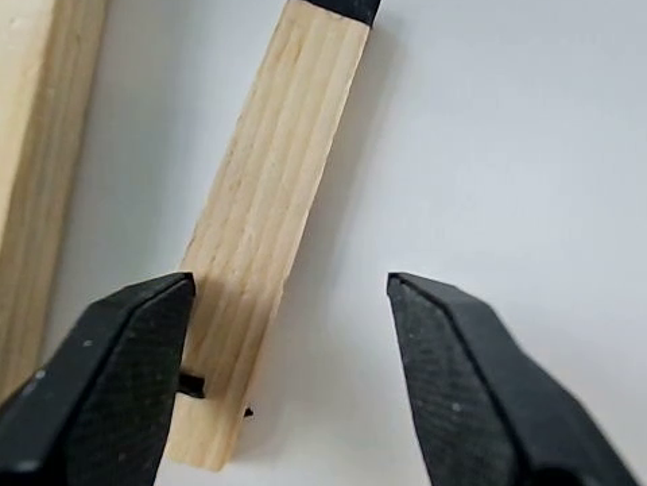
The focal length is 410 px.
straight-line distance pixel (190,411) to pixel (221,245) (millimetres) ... 41
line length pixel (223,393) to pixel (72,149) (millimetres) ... 77
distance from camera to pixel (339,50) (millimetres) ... 117
